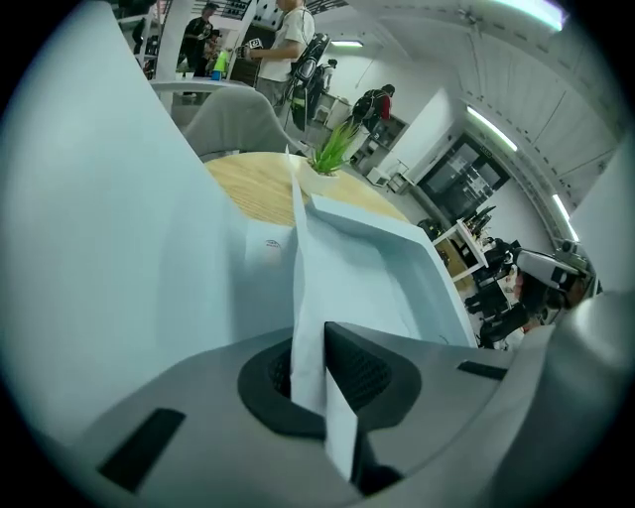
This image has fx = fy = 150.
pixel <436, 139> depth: 2.59 m.
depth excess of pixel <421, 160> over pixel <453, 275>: 1.73 m.
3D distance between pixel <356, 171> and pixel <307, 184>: 3.00 m.
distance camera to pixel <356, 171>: 2.73 m.
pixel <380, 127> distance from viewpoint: 2.33 m.
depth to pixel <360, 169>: 2.68 m.
